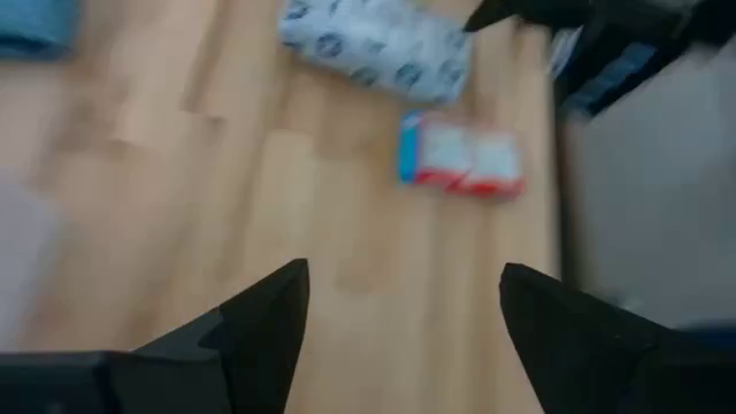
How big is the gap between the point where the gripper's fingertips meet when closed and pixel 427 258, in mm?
266

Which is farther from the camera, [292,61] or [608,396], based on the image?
[292,61]

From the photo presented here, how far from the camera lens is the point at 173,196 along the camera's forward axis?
13.67 inches

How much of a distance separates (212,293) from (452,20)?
0.427 m

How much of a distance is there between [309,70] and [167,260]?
24.8 cm

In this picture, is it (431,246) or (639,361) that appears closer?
(639,361)

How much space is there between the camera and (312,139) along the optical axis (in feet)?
1.283

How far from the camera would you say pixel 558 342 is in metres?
0.078

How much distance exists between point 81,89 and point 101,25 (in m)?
0.081

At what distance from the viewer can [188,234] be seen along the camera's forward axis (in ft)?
1.110

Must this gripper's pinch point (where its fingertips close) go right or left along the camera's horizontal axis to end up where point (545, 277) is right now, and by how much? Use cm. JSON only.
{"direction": "right", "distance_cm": 3.4}

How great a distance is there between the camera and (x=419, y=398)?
32.6 centimetres

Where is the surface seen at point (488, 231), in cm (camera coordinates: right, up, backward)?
(12.3, -2.2, -39.2)

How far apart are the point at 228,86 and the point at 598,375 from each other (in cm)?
41.5

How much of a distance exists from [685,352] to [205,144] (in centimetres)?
39.0

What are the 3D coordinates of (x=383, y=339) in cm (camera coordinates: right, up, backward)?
(1.1, -11.7, -33.8)

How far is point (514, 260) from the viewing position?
0.387 metres

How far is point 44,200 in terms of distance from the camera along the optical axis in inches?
10.06

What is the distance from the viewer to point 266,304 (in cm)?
7.6

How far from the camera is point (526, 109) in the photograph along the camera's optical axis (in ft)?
1.496

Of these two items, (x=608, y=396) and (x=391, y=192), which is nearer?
(x=608, y=396)

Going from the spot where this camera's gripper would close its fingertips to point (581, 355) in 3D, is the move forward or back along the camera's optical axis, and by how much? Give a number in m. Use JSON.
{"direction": "back", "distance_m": 0.038}

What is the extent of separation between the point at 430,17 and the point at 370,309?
31.7 cm

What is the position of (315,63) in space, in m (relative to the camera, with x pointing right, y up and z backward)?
(-0.061, 0.162, -0.407)

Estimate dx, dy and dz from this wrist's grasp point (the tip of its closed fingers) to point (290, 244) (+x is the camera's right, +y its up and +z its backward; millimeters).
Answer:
(-86, -12, -242)
